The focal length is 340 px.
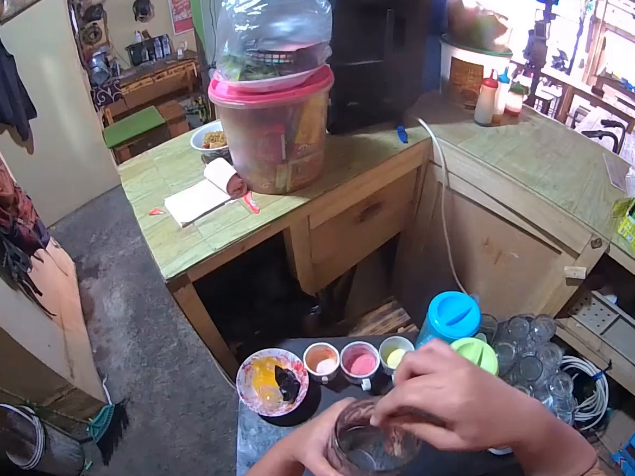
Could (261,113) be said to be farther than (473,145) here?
No

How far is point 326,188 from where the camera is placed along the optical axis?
2.419ft

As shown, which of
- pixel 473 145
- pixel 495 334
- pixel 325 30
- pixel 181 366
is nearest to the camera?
pixel 325 30

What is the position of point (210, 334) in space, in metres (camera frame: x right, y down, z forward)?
(-0.252, 0.227, 0.739)

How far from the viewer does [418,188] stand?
1.017 meters

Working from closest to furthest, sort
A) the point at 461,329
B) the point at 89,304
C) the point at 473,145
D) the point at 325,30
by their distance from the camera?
the point at 325,30 < the point at 461,329 < the point at 473,145 < the point at 89,304

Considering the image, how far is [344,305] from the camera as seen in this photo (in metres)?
1.120

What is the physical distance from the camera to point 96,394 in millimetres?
1322

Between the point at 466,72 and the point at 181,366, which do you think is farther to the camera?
the point at 181,366

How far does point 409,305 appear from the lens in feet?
4.207

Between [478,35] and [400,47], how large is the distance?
291 mm

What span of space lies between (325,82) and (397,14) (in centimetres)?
30.8

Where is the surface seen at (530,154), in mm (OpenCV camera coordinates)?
(626, -238, 822)

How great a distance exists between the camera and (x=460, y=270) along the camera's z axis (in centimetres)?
107.3

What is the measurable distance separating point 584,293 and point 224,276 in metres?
0.978

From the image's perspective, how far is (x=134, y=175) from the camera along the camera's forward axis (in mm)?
834

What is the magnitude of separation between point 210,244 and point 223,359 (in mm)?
363

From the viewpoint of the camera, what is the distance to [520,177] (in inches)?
29.26

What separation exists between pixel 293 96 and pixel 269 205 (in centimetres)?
24.2

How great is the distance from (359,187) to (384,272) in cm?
62.2

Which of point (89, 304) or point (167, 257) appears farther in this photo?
point (89, 304)

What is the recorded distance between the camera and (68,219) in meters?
2.375

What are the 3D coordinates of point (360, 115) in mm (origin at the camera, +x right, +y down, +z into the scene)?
(116, -336, 877)
